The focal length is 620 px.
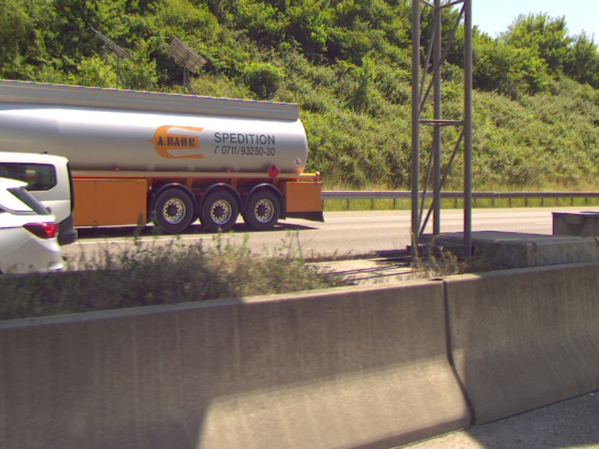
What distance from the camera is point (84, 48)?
31.7 m

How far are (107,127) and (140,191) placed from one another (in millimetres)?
1671

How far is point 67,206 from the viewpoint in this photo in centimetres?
677

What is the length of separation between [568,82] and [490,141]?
22447mm

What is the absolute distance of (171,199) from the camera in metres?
15.1

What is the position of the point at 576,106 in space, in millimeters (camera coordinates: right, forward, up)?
(22424, 52168, 9316)

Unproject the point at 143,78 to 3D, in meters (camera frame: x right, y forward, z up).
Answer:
(-8.01, 30.73, 7.12)

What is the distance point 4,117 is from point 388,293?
11676 millimetres

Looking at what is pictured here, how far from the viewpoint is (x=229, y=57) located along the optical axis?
118ft

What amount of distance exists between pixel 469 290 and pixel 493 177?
3475 cm

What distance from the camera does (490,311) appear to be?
4.36m

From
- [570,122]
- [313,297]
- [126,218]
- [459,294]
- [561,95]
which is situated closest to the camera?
[313,297]

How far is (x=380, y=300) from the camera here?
380 cm

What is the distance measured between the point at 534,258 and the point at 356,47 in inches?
1510

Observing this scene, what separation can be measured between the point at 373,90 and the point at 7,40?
831 inches

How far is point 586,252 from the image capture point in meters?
5.58

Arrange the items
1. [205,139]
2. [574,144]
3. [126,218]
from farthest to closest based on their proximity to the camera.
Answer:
[574,144]
[205,139]
[126,218]

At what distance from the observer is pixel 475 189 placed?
103ft

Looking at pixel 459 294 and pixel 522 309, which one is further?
pixel 522 309

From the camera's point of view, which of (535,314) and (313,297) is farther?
(535,314)

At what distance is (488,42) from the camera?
167ft

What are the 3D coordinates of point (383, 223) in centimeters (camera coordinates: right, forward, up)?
(233, 1794, 4)
